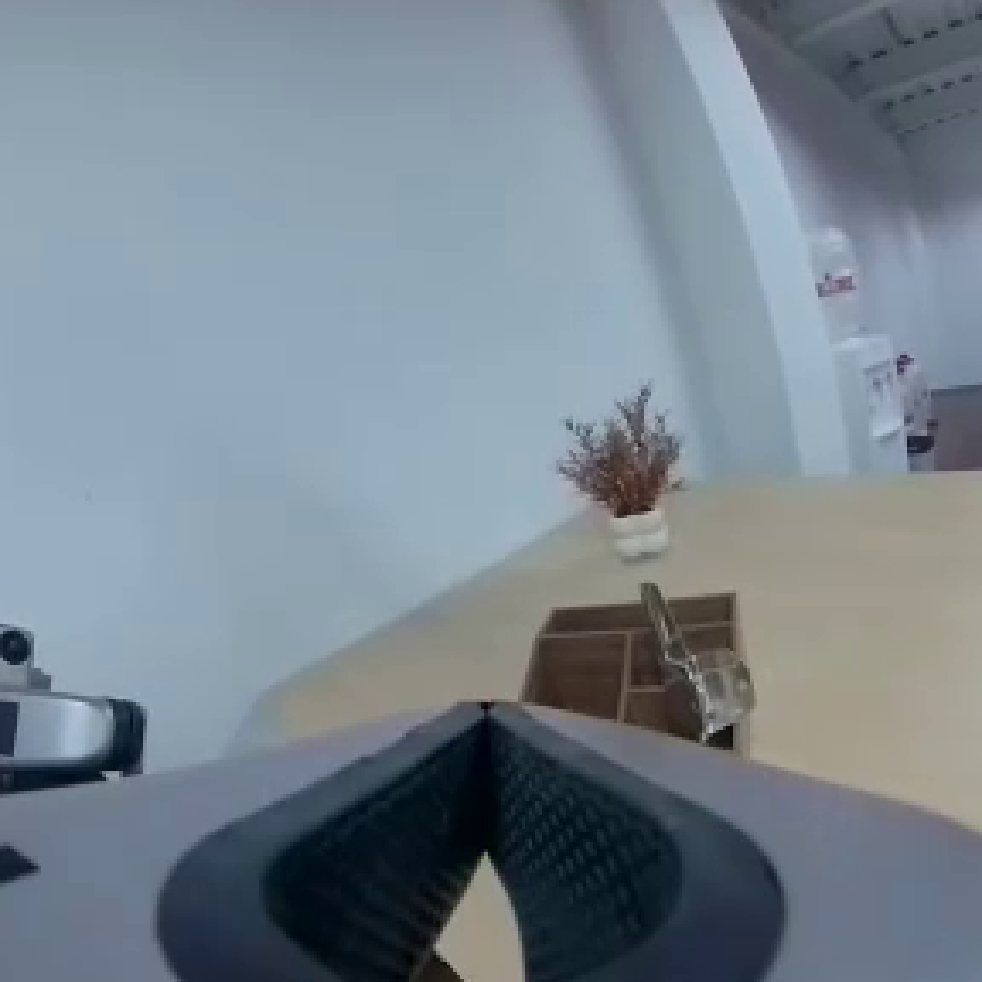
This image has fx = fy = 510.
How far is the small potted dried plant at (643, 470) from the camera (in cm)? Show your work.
True size ~ 16.0 cm
Edge pixels: (592, 499), (681, 449)
Size in pixels = sqrt((681 - 592)**2 + (499 - 449)**2) = 102 px
Depth = focal length * true size / size in pixels = 510 * 16.0 / 102 = 80.0 cm
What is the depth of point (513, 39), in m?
1.078
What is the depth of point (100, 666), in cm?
59.7
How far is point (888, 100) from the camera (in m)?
2.753
